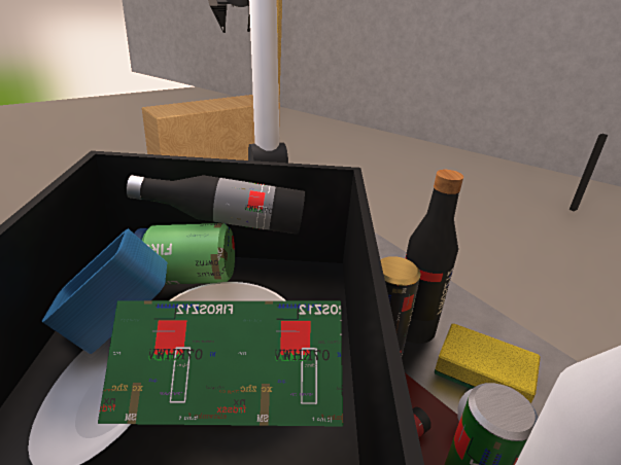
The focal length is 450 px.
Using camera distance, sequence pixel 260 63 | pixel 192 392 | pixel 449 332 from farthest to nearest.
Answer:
pixel 260 63 → pixel 449 332 → pixel 192 392

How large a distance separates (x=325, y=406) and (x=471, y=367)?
10.62 inches

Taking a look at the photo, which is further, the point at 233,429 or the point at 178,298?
the point at 178,298

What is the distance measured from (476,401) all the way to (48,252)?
1.645 feet

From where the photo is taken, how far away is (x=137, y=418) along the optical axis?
32.8 centimetres

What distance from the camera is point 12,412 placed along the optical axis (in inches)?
18.60

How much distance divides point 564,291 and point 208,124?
1763mm

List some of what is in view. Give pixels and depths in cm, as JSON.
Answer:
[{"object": "bottle", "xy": [226, 201], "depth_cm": 58.1}, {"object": "bin", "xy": [104, 290], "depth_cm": 46.5}, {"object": "box", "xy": [225, 363], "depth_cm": 34.0}]

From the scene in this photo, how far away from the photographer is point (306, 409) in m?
0.33

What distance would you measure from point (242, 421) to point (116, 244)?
0.973 ft

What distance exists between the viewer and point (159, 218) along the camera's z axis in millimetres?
707

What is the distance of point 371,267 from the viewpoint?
0.45 m

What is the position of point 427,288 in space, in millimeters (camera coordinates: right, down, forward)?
(144, 69, 555)

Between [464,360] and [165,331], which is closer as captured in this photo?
[165,331]

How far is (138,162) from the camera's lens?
65.9cm

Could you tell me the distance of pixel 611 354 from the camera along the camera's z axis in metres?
0.23

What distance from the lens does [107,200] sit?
692 millimetres

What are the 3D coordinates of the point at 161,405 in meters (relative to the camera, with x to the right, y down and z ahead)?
(-0.110, 0.127, 0.331)
